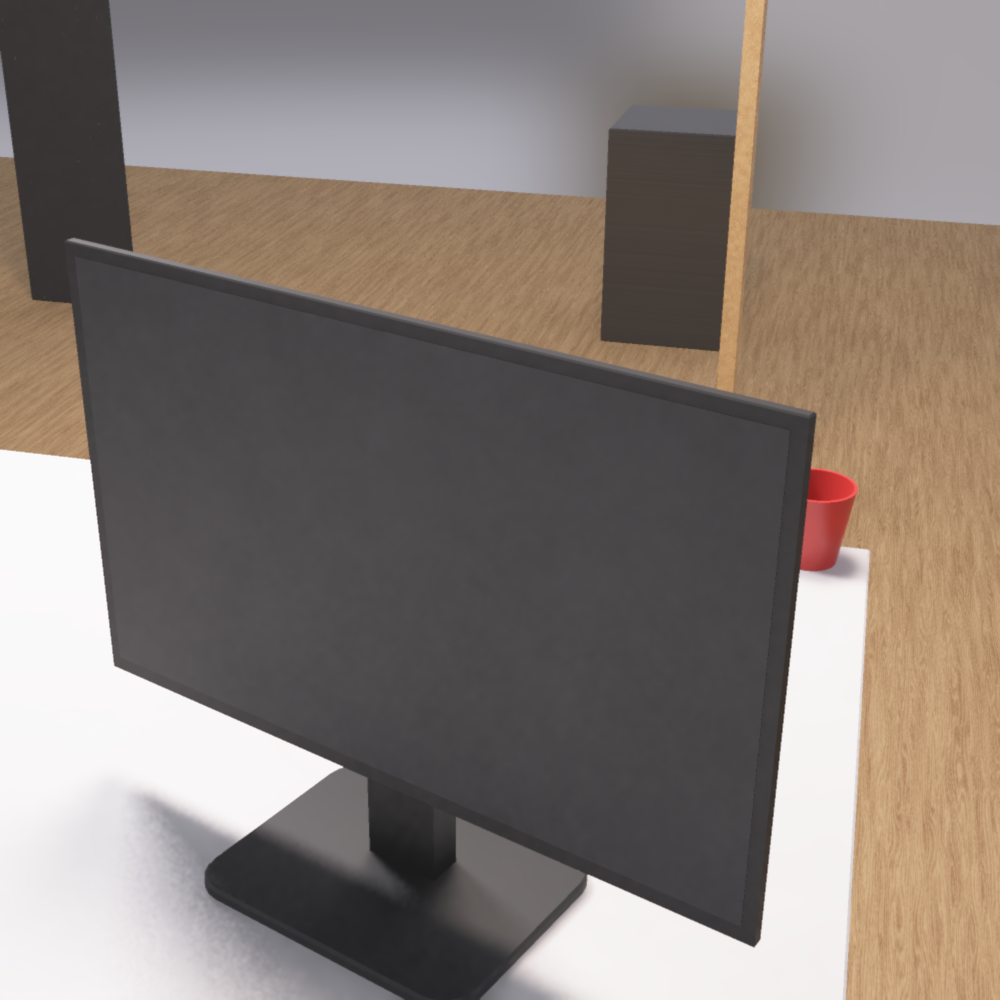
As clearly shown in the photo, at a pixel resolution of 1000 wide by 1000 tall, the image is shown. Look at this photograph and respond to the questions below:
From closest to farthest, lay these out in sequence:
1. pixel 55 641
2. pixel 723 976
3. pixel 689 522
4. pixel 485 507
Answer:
pixel 689 522
pixel 485 507
pixel 723 976
pixel 55 641

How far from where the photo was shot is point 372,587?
92.0 centimetres

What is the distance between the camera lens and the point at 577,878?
100.3cm

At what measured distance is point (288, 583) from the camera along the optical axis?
3.161ft

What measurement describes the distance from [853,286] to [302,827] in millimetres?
4051

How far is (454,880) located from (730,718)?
28.9 cm

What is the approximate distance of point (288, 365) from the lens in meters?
0.894

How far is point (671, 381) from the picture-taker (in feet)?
2.455

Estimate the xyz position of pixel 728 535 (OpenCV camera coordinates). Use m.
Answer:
(0.115, 0.018, 0.757)

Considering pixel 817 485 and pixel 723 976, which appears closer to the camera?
pixel 723 976

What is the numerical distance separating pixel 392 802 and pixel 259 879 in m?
0.103

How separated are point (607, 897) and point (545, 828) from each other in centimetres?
12.4

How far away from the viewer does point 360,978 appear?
931 millimetres

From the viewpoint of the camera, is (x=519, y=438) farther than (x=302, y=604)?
No

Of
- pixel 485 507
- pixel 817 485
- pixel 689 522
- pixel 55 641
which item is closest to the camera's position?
pixel 689 522

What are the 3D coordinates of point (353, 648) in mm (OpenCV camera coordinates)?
(-93, 94, 949)

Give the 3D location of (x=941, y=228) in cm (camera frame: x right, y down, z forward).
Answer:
(160.1, -98.5, 544.8)

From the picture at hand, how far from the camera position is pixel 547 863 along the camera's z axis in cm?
101.7

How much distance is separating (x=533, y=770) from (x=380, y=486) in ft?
0.630

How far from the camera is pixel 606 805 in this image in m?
0.871

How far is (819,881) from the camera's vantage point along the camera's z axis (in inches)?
40.08

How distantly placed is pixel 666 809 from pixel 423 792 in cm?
18.3
